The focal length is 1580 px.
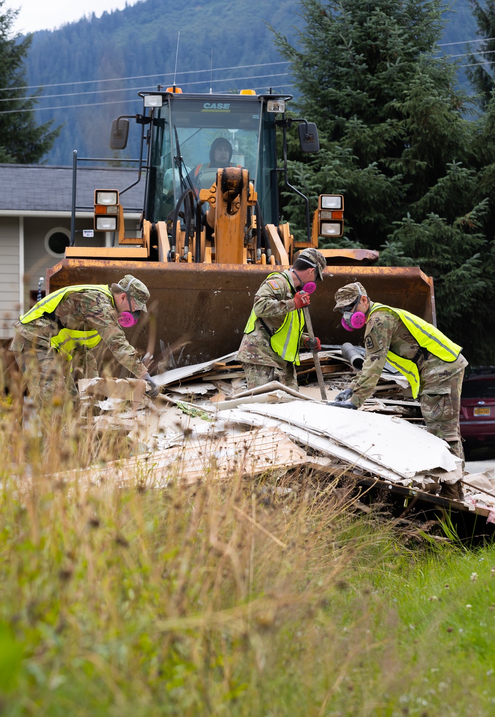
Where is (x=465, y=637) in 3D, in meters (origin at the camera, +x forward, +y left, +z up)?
(6.89, -0.95, -1.22)

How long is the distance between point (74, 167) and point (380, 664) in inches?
464

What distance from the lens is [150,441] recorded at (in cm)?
1134

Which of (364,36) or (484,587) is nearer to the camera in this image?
(484,587)

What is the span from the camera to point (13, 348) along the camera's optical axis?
13578 mm

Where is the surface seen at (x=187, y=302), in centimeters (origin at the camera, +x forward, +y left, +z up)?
(1506, 57, 53)

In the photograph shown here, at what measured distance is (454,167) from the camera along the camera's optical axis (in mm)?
23250

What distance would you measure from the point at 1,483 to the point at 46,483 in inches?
45.4

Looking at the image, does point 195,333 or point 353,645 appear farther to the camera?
point 195,333

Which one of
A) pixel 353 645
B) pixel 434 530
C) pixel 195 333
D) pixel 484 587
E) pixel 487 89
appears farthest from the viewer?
pixel 487 89

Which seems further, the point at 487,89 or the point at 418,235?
the point at 487,89

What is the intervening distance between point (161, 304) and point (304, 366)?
1594 millimetres

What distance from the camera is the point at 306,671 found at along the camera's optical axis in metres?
5.10

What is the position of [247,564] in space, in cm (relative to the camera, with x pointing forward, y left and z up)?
(593, 0, -77)

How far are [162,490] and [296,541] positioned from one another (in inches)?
30.7

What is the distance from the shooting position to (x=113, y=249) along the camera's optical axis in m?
16.4

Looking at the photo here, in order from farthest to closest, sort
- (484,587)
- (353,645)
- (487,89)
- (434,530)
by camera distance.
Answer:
(487,89), (434,530), (484,587), (353,645)

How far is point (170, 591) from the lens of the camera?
518 cm

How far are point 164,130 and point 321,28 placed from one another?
9770mm

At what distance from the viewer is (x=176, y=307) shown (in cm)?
1511

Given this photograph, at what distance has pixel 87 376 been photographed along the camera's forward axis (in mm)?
13187

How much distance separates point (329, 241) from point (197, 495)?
17.6m

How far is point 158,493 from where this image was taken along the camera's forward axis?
7.32 m
